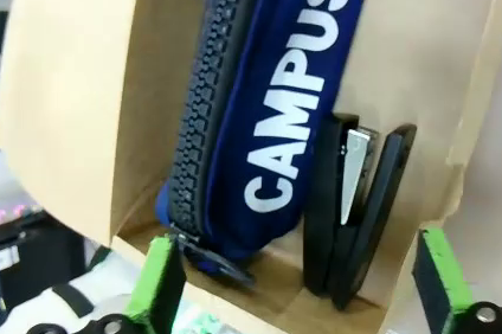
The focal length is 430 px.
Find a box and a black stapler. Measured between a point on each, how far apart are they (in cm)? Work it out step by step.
Box: pixel (103, 25), depth ~ 24.5 cm
Black stapler: pixel (346, 224), depth ~ 24.6 cm
Gap across the image ~ 18.9 cm
Depth gap = 24.6 - 24.5 = 0.1 cm
Distance = sqrt(gap across the image**2 + depth gap**2) = sqrt(18.9**2 + 0.1**2) = 18.9 cm
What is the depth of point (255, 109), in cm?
22.4
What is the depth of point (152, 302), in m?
0.111
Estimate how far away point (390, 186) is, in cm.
22.8
